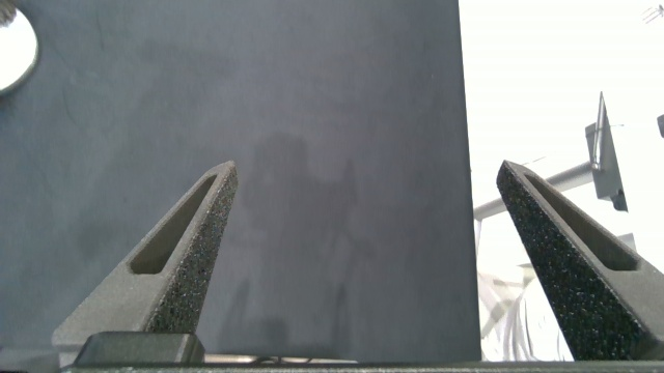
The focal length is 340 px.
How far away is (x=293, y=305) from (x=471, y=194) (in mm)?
274

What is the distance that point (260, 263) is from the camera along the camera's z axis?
0.36 meters

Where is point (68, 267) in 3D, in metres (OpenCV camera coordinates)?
(-0.256, 0.077, 0.319)

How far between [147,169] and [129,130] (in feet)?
0.17

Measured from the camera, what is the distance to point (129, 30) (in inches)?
16.15

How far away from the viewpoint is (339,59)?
0.47 meters

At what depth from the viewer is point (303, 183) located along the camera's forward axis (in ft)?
1.32

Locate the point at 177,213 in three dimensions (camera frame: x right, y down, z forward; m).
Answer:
(-0.045, 0.008, 0.094)

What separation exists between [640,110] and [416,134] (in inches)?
18.72

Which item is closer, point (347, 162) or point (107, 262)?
point (107, 262)

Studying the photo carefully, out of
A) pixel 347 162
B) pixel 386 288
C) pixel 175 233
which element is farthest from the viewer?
pixel 347 162

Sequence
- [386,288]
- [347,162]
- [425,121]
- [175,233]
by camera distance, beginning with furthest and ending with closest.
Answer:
[425,121]
[347,162]
[386,288]
[175,233]

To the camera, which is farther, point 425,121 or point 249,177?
point 425,121

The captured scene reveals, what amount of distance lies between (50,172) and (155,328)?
37.6 cm

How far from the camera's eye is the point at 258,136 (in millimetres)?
407

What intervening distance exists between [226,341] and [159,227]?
28.6cm

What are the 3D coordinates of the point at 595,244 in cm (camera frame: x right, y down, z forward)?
(6.8, 1.5, 8.8)

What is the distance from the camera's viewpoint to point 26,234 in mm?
320

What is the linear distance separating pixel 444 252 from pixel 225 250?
0.849 feet

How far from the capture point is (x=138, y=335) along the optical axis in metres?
0.06

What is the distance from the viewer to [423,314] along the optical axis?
38.7 cm

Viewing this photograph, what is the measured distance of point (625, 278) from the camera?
7.5 cm

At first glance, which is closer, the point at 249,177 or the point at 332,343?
the point at 332,343
